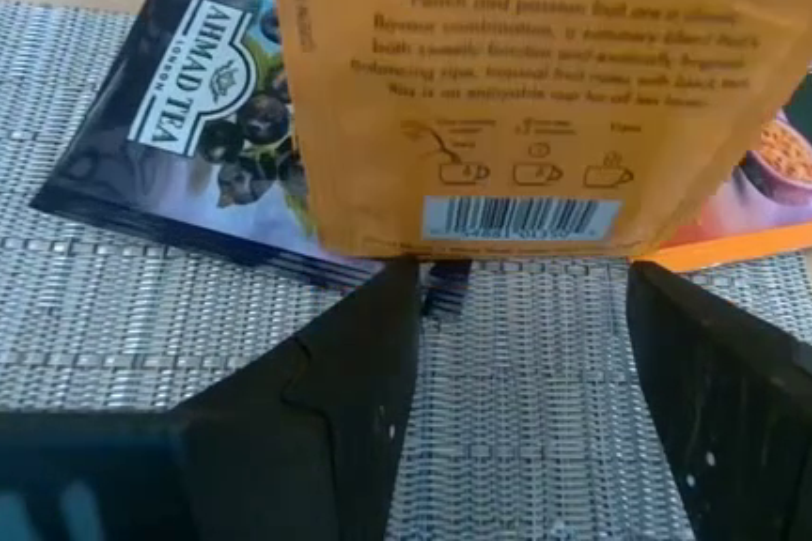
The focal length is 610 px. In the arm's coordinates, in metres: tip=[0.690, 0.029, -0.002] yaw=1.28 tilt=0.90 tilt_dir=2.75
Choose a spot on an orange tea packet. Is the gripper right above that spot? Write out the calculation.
Orange tea packet: pixel (581, 44)
Going straight down, the gripper lands at: (517, 307)
Error right in the picture ≈ -0.004 m
Error up in the picture ≈ 0.009 m
Picture right, in the arm's axes = (cos(yaw), sin(yaw)) = (cos(1.28), sin(1.28)) = (0.287, 0.958)
Picture up, in the arm's axes = (-sin(yaw), cos(yaw)) = (-0.958, 0.287)
Move = error right * picture right + error up * picture up = -0.004 * (0.287, 0.958) + 0.009 * (-0.958, 0.287) = (-0.010, -0.001) m
Goal = tip + move = (0.690, 0.029) + (-0.010, -0.001) = (0.680, 0.028) m
Distance to move = sqrt((-0.010)^2 + (-0.001)^2) = 0.010 m
Lined up (within 0.02 m)? 0.010 < 0.02, so yes
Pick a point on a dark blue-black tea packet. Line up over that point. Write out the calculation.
Dark blue-black tea packet: pixel (207, 119)
Going straight down, the gripper lands at: (517, 307)
Error right in the picture ≈ -0.059 m
Error up in the picture ≈ 0.033 m
Picture right, in the arm's axes = (cos(yaw), sin(yaw)) = (cos(1.28), sin(1.28)) = (0.287, 0.958)
Picture up, in the arm's axes = (-sin(yaw), cos(yaw)) = (-0.958, 0.287)
Move = error right * picture right + error up * picture up = -0.059 * (0.287, 0.958) + 0.033 * (-0.958, 0.287) = (-0.049, -0.047) m
Goal = tip + move = (0.690, 0.029) + (-0.049, -0.047) = (0.641, -0.018) m
Distance to move = sqrt((-0.049)^2 + (-0.047)^2) = 0.068 m
Already lined up (within 0.02 m)? 0.068 >= 0.02, so no
